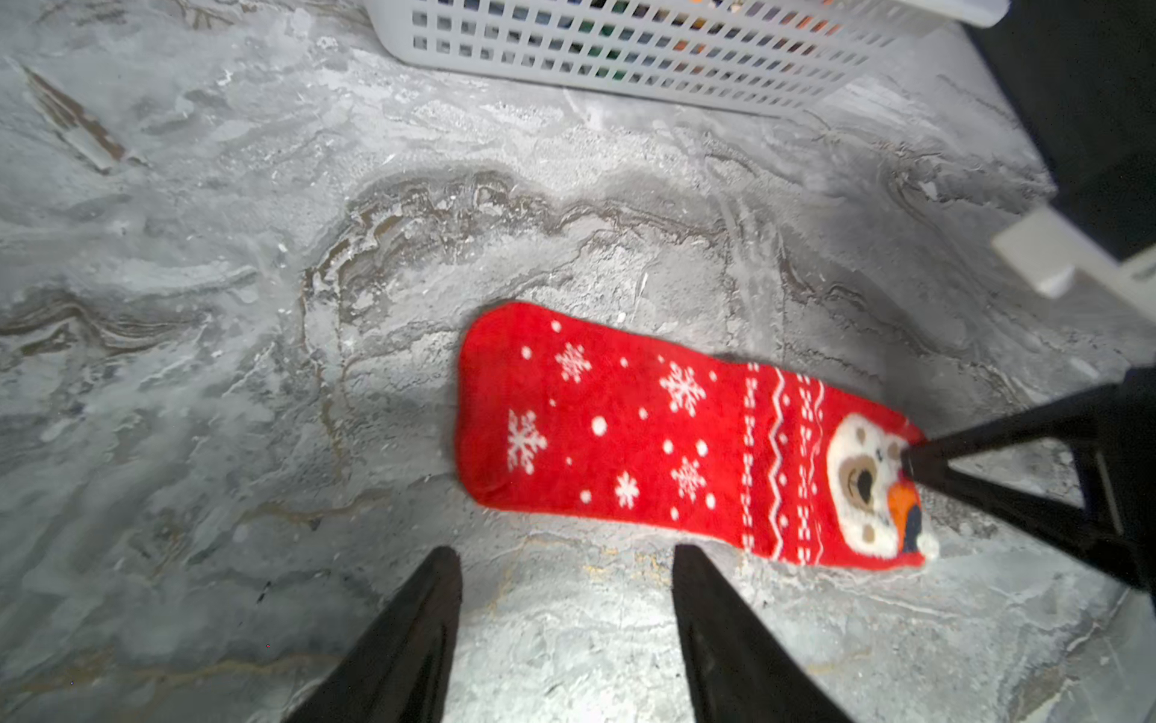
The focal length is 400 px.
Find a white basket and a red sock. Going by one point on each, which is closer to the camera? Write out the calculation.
White basket: pixel (748, 56), depth ≈ 22.1 cm
Red sock: pixel (607, 425), depth ≈ 17.9 cm
Compare the depths: 17.9 < 22.1
Closer: red sock
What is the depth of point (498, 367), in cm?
17.2
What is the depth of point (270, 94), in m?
0.182
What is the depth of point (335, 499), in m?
0.144
